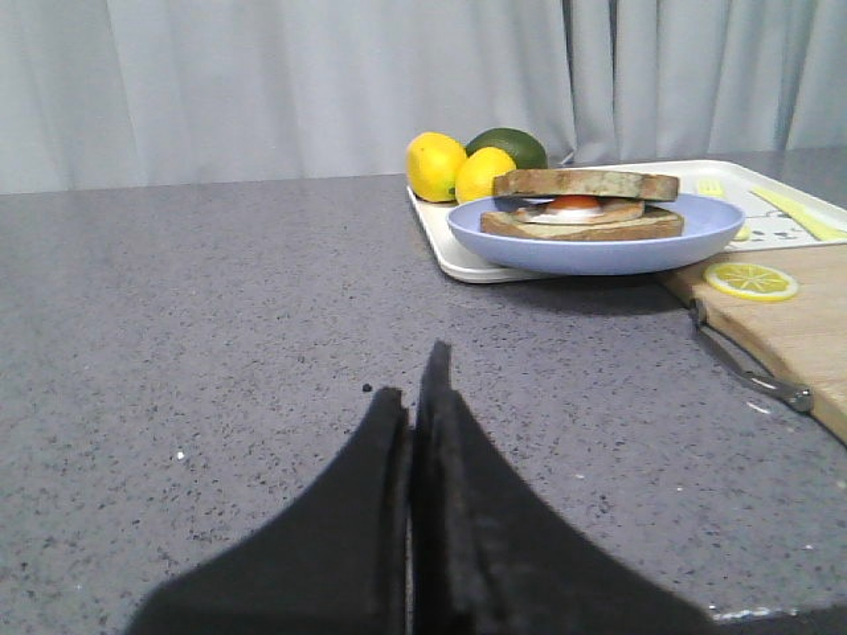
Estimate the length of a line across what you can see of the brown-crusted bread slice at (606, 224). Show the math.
True span ≈ 15.7 cm
Edges: (481, 228), (683, 222)
Apparent span = √((683 - 481)² + (228 - 222)²) = 202 px
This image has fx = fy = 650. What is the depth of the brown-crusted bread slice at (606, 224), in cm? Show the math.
Depth = focal length · true span / apparent span = 650 · 15.7 / 202 = 50.5 cm
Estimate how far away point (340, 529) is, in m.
0.072
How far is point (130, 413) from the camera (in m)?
0.358
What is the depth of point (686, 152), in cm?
85.5
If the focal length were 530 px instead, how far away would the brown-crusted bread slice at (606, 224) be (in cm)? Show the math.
Depth = focal length · true span / apparent span = 530 · 15.7 / 202 = 41.2 cm
